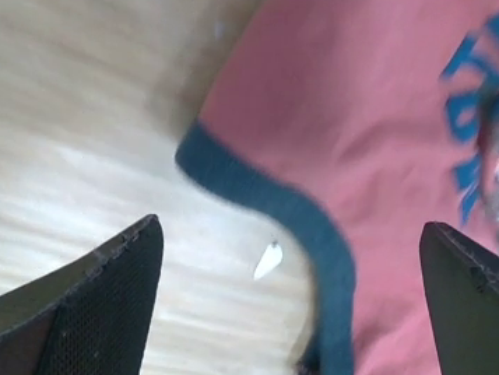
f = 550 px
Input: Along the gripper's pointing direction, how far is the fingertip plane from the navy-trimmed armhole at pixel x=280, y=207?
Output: around 2.8 cm
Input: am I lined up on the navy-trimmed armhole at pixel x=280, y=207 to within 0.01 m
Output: no
